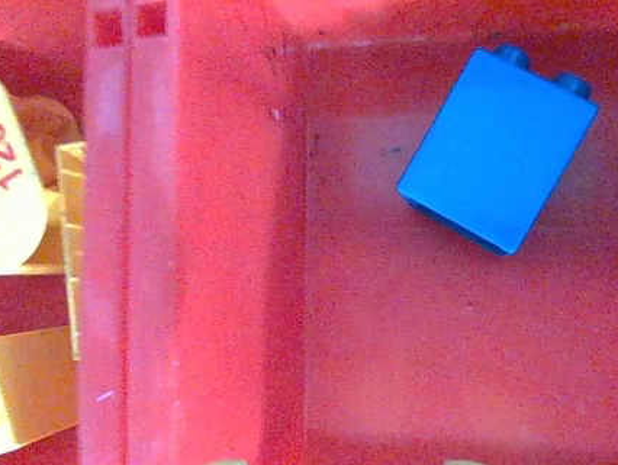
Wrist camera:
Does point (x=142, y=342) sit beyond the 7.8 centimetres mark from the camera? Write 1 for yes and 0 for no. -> 1
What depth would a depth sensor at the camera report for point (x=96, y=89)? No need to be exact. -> The depth of point (x=96, y=89) is 11 centimetres.
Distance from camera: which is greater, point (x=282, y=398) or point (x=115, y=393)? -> Between point (x=282, y=398) and point (x=115, y=393), the object deeper in the scene is point (x=282, y=398).
